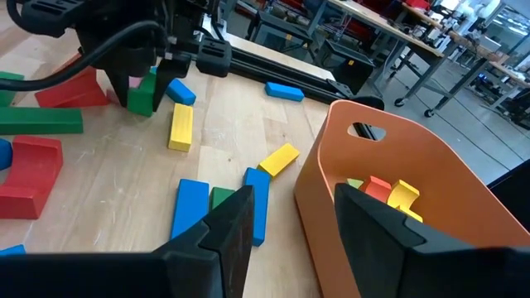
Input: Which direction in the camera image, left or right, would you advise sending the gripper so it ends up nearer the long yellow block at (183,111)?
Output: Left
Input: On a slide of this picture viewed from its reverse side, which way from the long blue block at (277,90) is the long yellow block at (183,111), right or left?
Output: Right
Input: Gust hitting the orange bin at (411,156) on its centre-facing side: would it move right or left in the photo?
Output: Right
